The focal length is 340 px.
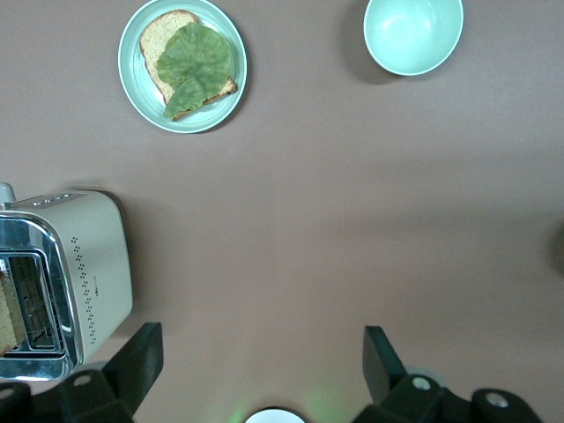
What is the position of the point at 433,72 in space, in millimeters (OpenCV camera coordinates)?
(233, -224, 533)

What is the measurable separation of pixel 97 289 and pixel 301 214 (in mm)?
343

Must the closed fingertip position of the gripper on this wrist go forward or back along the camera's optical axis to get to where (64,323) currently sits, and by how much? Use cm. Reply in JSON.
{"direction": "forward", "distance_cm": 30.0}

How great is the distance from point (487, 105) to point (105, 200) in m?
0.641

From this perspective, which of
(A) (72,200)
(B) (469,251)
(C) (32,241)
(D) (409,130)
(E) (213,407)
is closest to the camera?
(C) (32,241)

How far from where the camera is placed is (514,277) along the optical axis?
1.994 ft

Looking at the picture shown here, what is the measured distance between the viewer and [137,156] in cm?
58.1

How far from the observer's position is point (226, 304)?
64.4 cm

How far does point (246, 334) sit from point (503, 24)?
674mm

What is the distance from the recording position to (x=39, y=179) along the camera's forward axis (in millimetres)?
596

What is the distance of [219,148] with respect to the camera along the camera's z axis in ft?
1.880

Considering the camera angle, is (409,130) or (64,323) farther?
(409,130)

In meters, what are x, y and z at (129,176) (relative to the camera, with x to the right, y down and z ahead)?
(-0.270, -0.067, 0.590)

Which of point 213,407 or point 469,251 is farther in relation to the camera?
point 213,407

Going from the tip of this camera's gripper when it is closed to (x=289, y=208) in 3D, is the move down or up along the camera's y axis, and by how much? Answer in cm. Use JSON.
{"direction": "up", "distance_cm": 7.4}

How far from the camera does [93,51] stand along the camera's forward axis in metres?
0.543

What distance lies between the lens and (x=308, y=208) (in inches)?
23.29

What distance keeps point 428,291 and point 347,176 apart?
10.27 inches

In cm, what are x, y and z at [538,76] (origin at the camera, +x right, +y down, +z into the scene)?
(39.5, -21.7, 52.8)

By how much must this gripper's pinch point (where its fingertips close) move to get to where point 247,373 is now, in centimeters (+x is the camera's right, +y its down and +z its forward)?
(-6.5, 25.3, 51.4)

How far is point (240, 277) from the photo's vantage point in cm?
62.9

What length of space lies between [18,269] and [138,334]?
438mm

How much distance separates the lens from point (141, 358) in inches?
5.15

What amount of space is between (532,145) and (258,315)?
555 millimetres

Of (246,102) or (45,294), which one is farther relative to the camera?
(246,102)

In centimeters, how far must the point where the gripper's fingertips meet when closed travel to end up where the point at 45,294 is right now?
43.5

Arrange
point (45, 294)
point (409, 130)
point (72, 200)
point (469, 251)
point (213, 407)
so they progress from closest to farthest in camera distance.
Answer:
point (45, 294) → point (72, 200) → point (409, 130) → point (469, 251) → point (213, 407)
